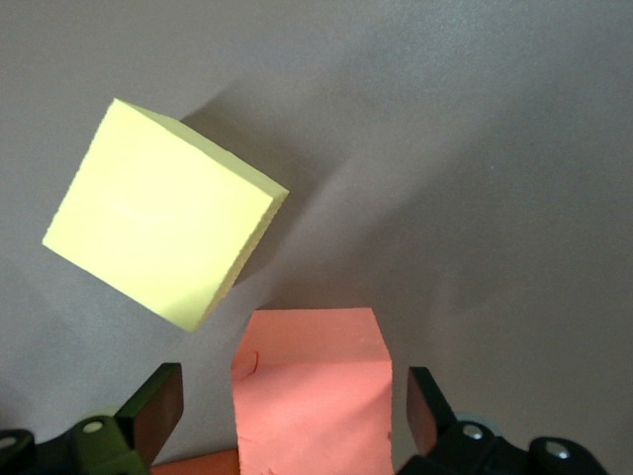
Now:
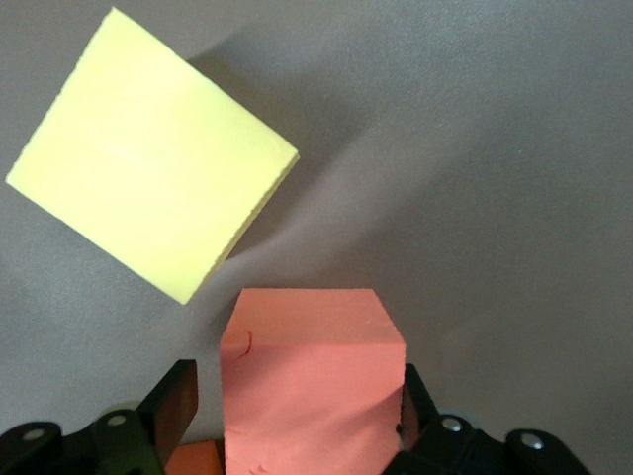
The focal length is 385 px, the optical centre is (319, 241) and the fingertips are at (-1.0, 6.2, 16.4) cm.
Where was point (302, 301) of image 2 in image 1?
[302, 320]
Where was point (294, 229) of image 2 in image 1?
[291, 254]
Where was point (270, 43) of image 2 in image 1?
[254, 94]
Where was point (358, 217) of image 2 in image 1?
[347, 239]
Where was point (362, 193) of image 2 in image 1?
[349, 218]
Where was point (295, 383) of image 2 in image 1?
[297, 397]
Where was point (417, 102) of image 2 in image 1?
[391, 132]
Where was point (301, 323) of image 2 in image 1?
[301, 343]
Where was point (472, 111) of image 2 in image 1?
[442, 135]
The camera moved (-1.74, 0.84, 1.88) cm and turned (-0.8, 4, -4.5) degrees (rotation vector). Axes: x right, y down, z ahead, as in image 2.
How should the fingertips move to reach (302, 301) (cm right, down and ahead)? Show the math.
Same point in image 1: (302, 320)
Lens distortion: small
With the camera's turn undone = (302, 320) rotated by (0.8, -4, 4.5) degrees = (269, 312)
Shift in x = 269 - 302 = -33 px
Pixels from centre = 269 - 319 = -50 px
Depth = (focal length · move right - pixels from centre · move ahead) / shift = (385 · (-1.74) - (-50) · 1.88) / (-33) = (-669.9 - (-94)) / (-33) = -575.9 / (-33) = 17.5 cm
Right of the camera = (x - centre x) · depth / focal length = (302 - 319) · 17.5 / 385 = -0.8 cm
Down from the camera = (y - centre y) · depth / focal length = (301 - 241) · 17.5 / 385 = 2.7 cm
From the fingertips = (right, down, depth) - fingertips = (-0.8, 2.7, 17.5) - (-1.0, 6.2, 16.4) = (0.2, -3.5, 1.1) cm
Between the fingers? no
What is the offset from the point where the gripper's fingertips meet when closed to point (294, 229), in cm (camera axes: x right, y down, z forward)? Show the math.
Same point in image 1: (291, 254)
Lens distortion: small
With the camera's turn undone = (291, 254) rotated by (0.8, -4, 4.5) degrees = (263, 245)
Shift in x = 263 - 294 = -31 px
Pixels from centre = 263 - 319 = -56 px
Depth = (focal length · move right - pixels from centre · move ahead) / shift = (385 · (-1.74) - (-56) · 1.88) / (-31) = (-669.9 - (-105.28)) / (-31) = -564.62 / (-31) = 18.2 cm
Right of the camera = (x - centre x) · depth / focal length = (294 - 319) · 18.2 / 385 = -1.2 cm
Down from the camera = (y - centre y) · depth / focal length = (229 - 241) · 18.2 / 385 = -0.6 cm
From the fingertips = (right, down, depth) - fingertips = (-1.2, -0.6, 18.2) - (-1.0, 6.2, 16.4) = (-0.2, -6.8, 1.8) cm
Between the fingers? no
